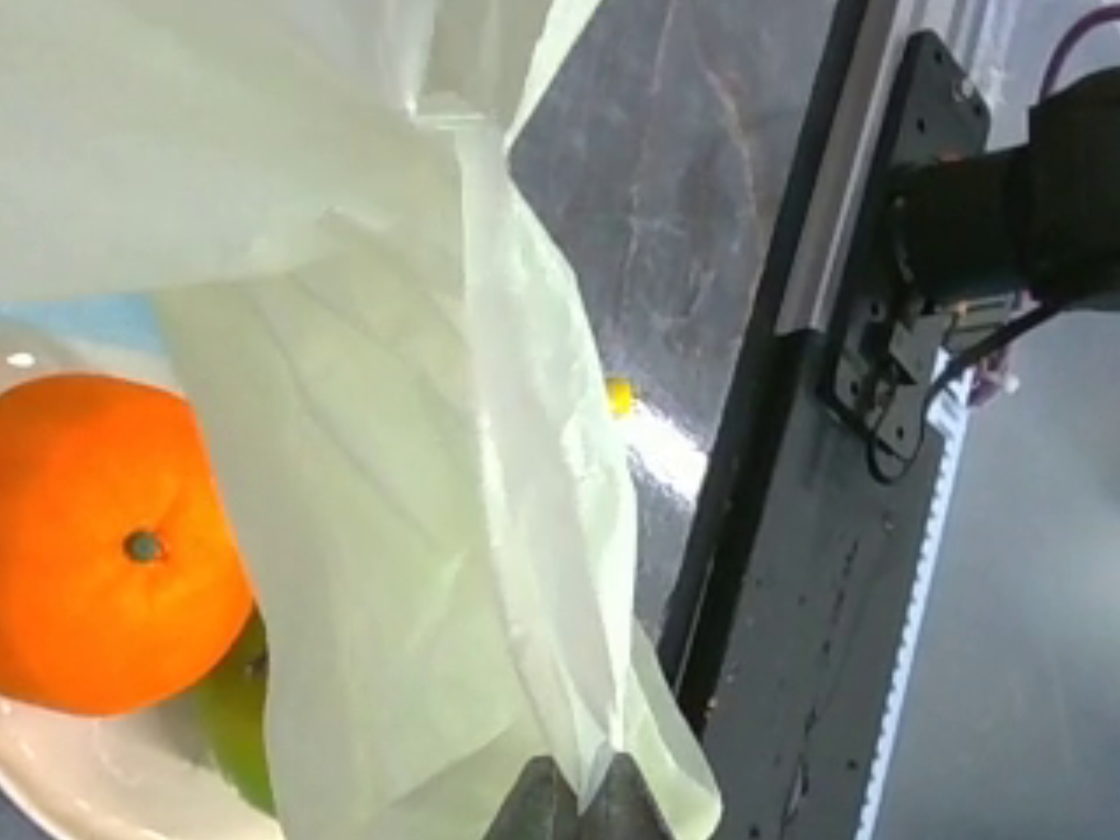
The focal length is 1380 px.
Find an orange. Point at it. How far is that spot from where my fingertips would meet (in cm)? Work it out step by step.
Where the fingertips would meet: at (578, 785), depth ≈ 14.9 cm
Orange: at (71, 558), depth ≈ 27.8 cm
Ahead = object depth − fingertip depth = 27.8 − 14.9 = 12.9 cm
Right of the fingertips ≈ -10.4 cm
Down from the fingertips ≈ -3.0 cm
Straight-line distance = √(ahead² + right² + down²) = √(12.9² + (-10.4)² + (-3.0)²) = 16.8 cm
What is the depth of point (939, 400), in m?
0.660
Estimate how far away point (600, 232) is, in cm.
49.6
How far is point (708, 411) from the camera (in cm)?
54.0
